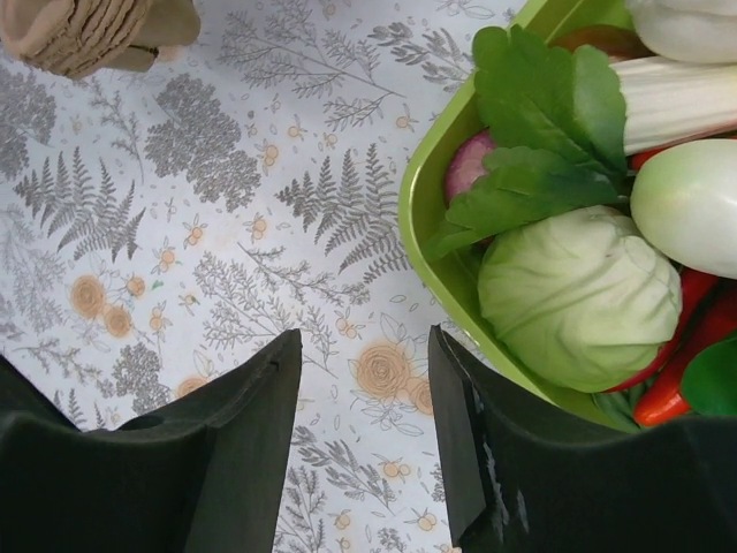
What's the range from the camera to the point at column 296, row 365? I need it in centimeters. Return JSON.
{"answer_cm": 13.8}
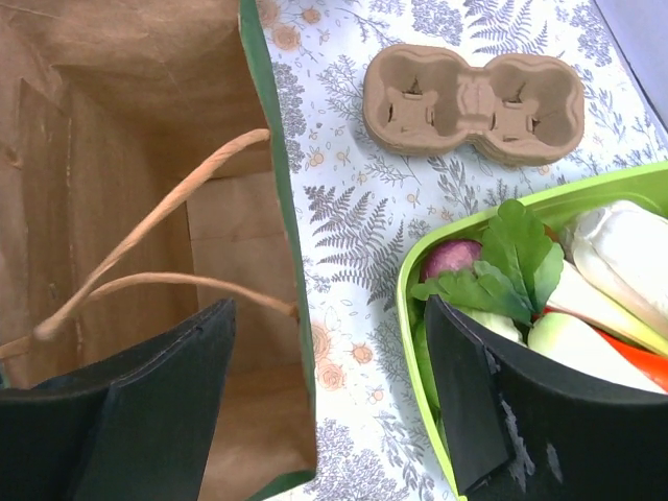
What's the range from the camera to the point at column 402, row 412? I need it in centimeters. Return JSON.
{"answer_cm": 42.2}
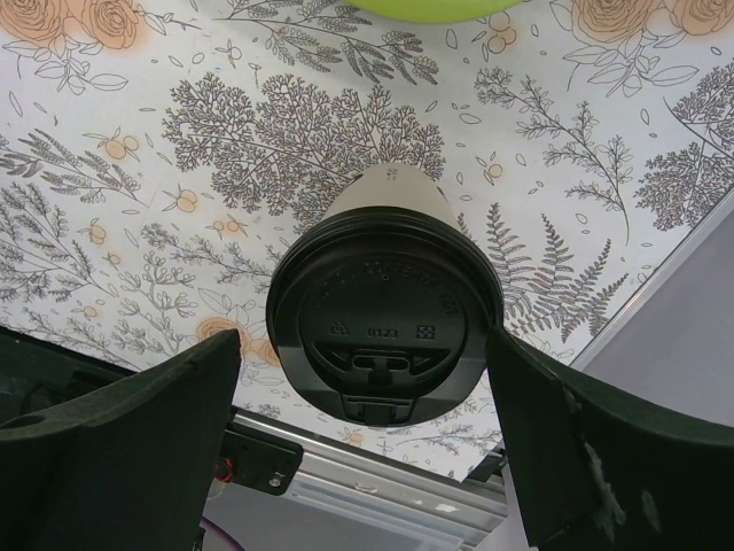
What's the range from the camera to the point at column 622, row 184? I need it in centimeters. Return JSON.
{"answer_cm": 24.5}
